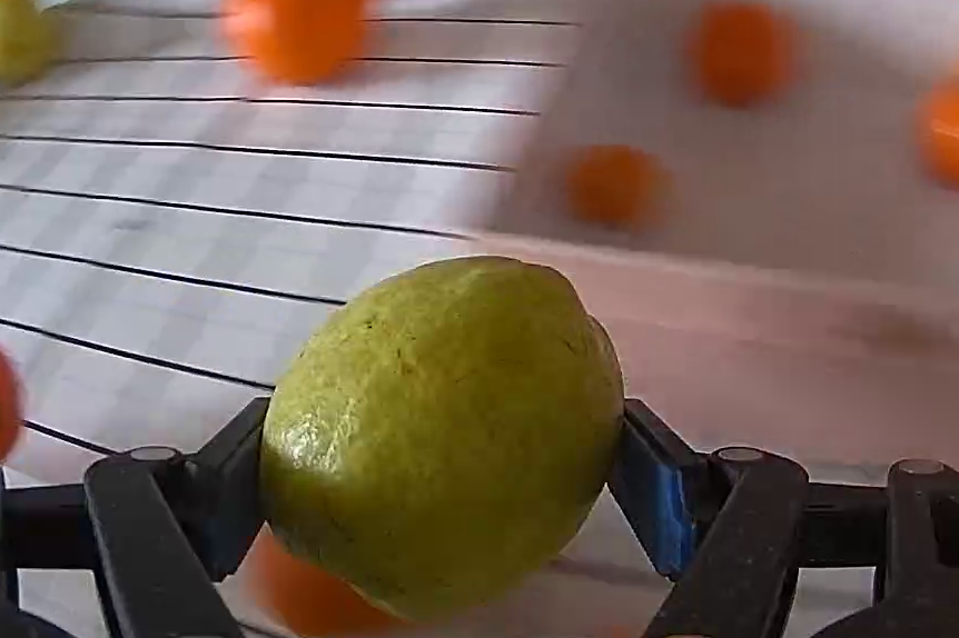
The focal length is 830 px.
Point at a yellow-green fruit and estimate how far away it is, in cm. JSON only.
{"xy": [443, 429], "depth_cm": 10.0}
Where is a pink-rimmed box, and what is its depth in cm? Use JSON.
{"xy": [808, 299], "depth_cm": 17.6}
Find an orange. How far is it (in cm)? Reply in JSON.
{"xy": [295, 2], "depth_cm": 36.2}
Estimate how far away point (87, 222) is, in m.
0.347
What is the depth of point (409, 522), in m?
0.099
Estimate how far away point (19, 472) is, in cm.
24.9
